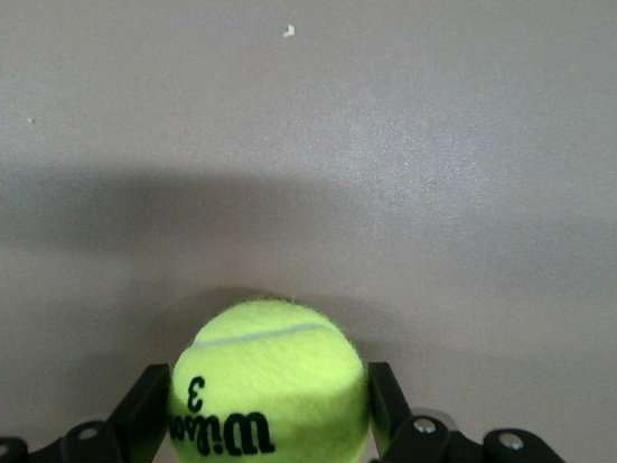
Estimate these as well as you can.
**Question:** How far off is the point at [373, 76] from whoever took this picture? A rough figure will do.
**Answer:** Somewhere near 7 in.

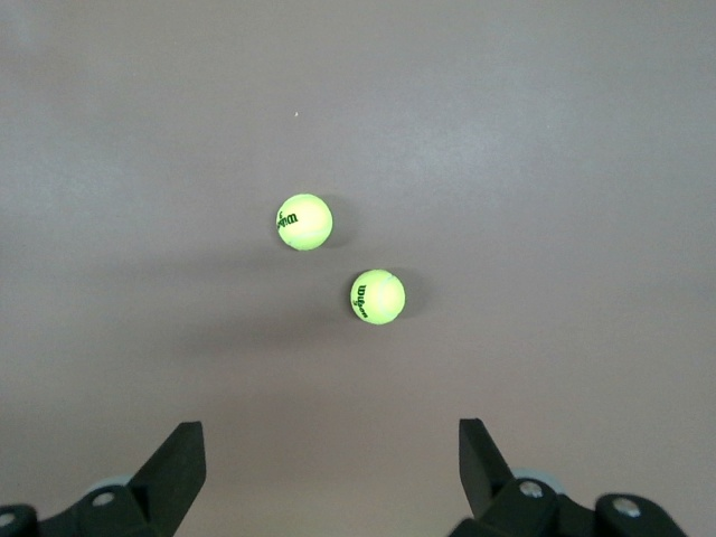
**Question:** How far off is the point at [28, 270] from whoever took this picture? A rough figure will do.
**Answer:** Somewhere near 23 in.

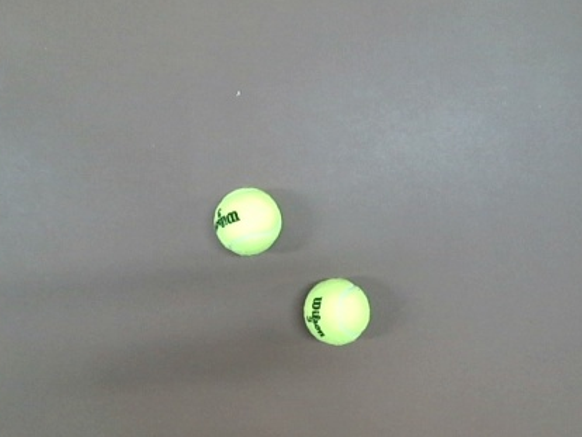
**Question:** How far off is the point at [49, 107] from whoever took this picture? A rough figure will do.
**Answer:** Somewhere near 24 in.

